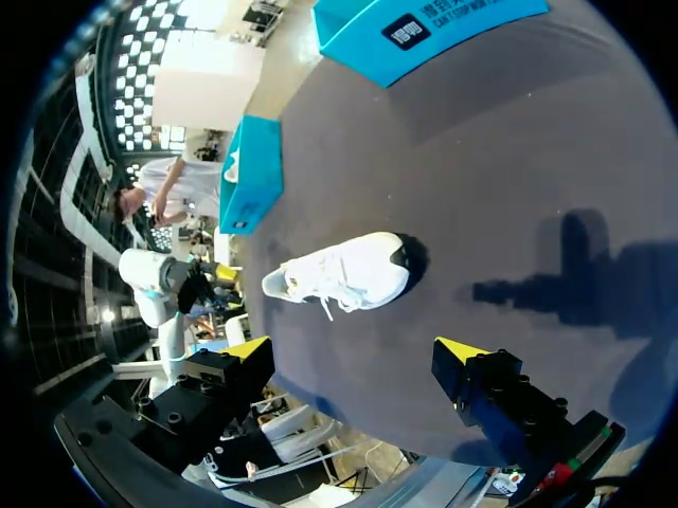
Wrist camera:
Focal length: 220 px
estimated depth of the sneaker at pixel column 345, row 274: 292 millimetres
distance from camera to point column 337, row 149: 408 millimetres
point column 471, row 250 vs point column 265, row 87 farther: point column 265, row 87
